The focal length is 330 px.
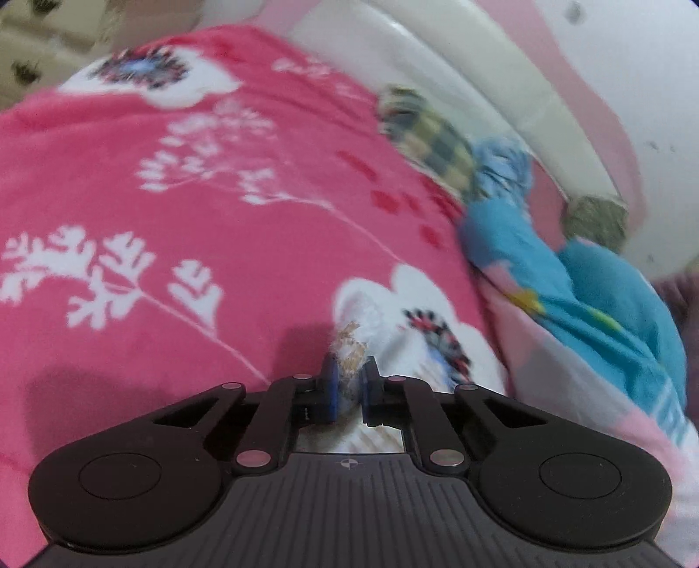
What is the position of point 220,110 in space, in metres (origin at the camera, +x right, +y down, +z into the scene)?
(-0.154, -0.201, 0.312)

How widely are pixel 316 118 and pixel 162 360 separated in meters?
0.445

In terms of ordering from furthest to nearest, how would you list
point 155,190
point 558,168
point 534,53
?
point 558,168 > point 534,53 > point 155,190

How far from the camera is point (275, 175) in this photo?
317 millimetres

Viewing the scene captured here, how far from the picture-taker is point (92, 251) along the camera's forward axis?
0.148 meters

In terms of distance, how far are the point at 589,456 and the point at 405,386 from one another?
0.198 ft

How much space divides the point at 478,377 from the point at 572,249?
13.32 inches

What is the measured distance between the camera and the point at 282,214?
29.2cm

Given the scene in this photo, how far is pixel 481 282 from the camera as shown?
461 mm

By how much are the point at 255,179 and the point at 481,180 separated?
0.541 m

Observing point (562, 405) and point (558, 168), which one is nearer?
point (562, 405)

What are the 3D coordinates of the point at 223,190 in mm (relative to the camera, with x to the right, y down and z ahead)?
(-113, -82, 256)

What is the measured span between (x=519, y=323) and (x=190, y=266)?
371mm

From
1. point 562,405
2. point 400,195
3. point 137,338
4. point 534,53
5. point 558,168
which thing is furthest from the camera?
point 558,168

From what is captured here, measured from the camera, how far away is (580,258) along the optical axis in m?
0.466

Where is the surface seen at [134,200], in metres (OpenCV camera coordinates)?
(-0.157, -0.061, 0.187)

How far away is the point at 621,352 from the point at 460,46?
78.6 centimetres

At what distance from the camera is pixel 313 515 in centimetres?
4.7

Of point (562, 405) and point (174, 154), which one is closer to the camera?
point (174, 154)

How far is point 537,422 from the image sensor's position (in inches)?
2.79

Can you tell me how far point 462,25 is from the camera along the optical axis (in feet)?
1.973

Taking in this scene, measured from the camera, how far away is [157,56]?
0.289m
